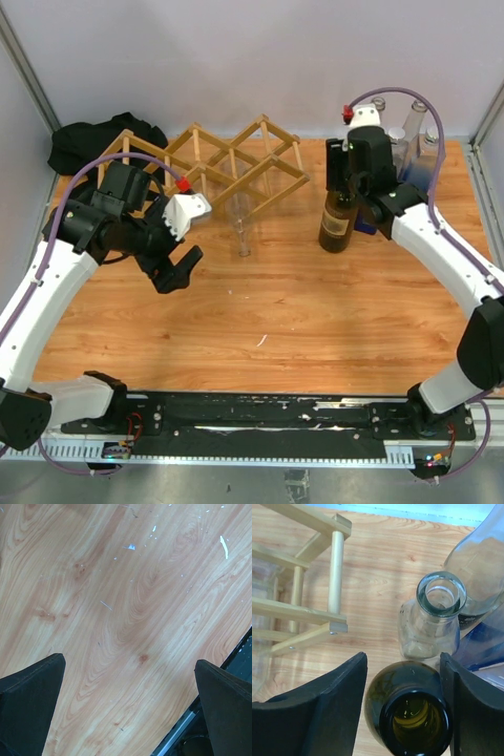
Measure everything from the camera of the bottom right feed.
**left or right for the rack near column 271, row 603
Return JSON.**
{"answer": "left"}

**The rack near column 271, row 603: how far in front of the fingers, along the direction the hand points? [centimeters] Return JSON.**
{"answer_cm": 4.9}

